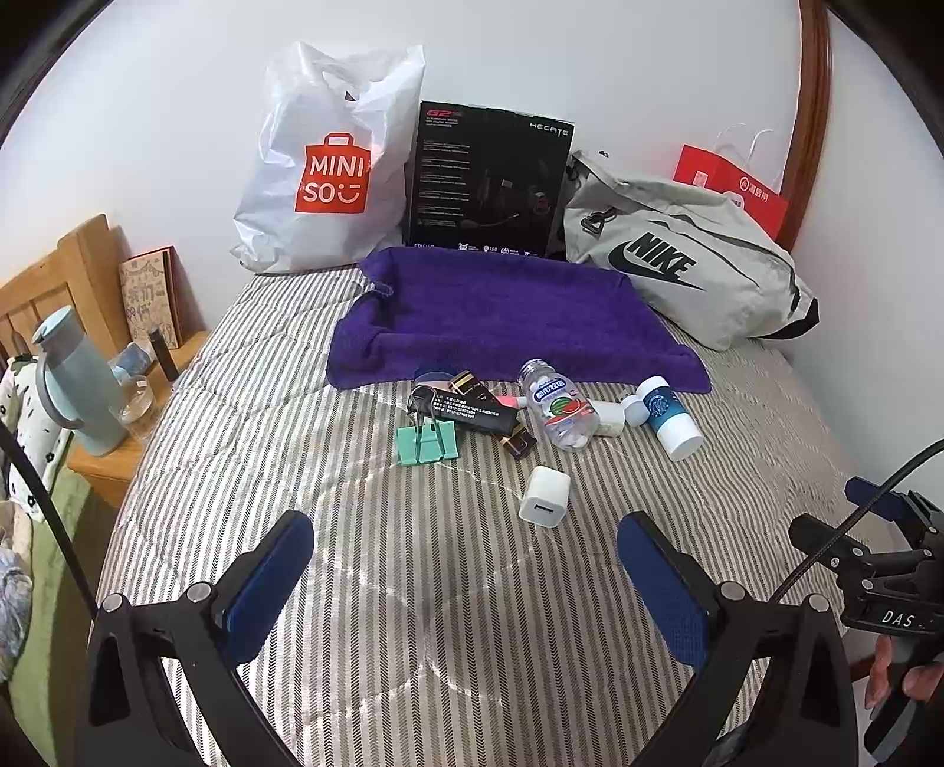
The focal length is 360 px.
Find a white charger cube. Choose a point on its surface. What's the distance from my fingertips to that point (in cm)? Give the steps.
Where the fingertips would meet: at (466, 504), depth ≈ 13.1 cm
White charger cube: at (548, 488), depth ≈ 22.1 cm
Forward = object depth - fingertip depth = 22.1 - 13.1 = 9.0 cm
Right of the fingertips ≈ 5.2 cm
Down from the fingertips ≈ 1.5 cm
Total distance = sqrt(forward^2 + right^2 + down^2) = sqrt(9.0^2 + 5.2^2 + 1.5^2) = 10.5 cm
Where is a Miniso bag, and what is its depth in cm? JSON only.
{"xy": [323, 198], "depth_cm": 35.4}
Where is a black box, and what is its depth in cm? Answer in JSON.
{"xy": [489, 169], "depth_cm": 41.3}
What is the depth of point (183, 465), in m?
0.221
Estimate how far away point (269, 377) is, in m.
0.298
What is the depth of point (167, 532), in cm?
18.0
